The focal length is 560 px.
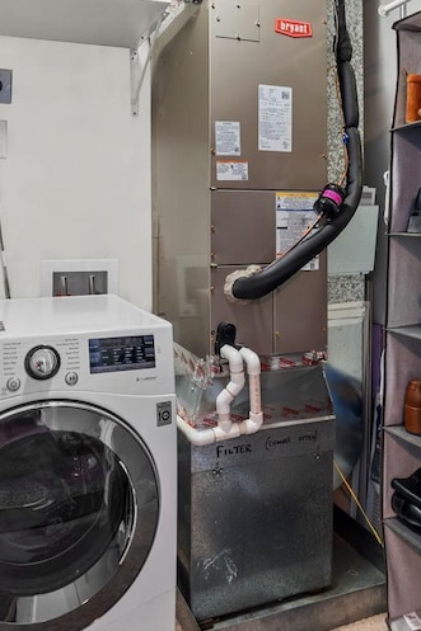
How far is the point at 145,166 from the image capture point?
231 cm

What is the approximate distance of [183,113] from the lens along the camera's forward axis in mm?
1967

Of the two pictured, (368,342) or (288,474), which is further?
(368,342)

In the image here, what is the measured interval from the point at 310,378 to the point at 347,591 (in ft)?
2.37

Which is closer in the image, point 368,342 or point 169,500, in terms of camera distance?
point 169,500

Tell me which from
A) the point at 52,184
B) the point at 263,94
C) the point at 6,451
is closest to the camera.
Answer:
the point at 6,451

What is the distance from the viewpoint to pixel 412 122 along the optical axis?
1576mm

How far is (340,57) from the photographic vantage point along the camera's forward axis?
6.68ft

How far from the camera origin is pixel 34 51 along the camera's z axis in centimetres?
207

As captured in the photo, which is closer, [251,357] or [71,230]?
[251,357]

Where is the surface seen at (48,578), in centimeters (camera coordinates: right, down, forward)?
(-43, 68, 159)

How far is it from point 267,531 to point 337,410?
0.61 metres

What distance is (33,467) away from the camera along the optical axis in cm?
154

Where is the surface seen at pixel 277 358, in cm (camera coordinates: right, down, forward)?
(24, 14, 203)

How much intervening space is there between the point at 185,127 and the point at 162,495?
122 centimetres

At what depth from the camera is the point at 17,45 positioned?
2.04 meters

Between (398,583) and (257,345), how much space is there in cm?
80

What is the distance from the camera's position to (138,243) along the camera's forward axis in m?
2.34

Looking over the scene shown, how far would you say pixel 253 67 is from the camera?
1.81 m

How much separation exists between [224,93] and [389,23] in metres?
0.94

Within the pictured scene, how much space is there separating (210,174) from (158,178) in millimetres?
519

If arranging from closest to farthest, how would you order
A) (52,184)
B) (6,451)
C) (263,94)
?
1. (6,451)
2. (263,94)
3. (52,184)

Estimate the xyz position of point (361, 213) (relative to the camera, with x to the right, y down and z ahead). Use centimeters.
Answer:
(61, -42, 225)
